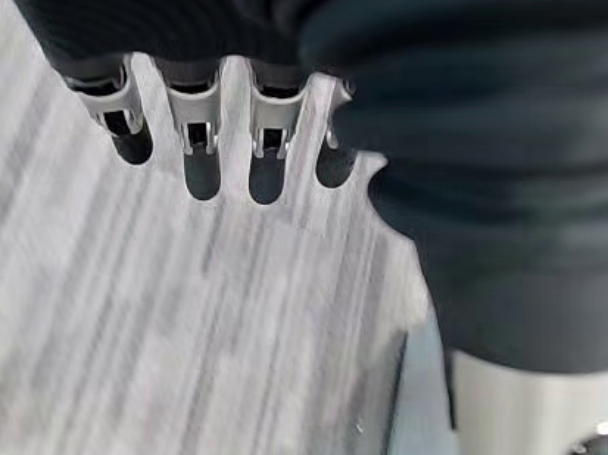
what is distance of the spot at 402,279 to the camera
77.3 cm.
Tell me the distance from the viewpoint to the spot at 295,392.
62.6 cm.
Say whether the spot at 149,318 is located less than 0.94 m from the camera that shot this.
Yes.
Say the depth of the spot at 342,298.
70.5 cm.
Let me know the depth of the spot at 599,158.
5.4 cm.
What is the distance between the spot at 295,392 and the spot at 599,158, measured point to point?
62.1 cm.
